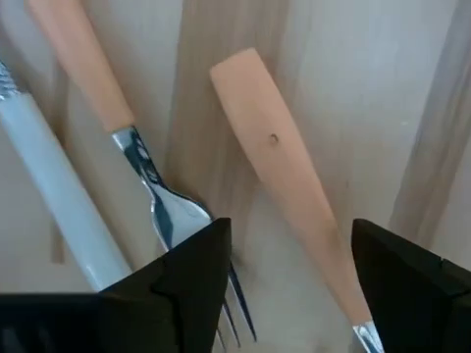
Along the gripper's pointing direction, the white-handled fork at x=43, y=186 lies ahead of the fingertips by 0.018 m.
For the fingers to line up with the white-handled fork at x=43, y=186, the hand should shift 0.096 m left.
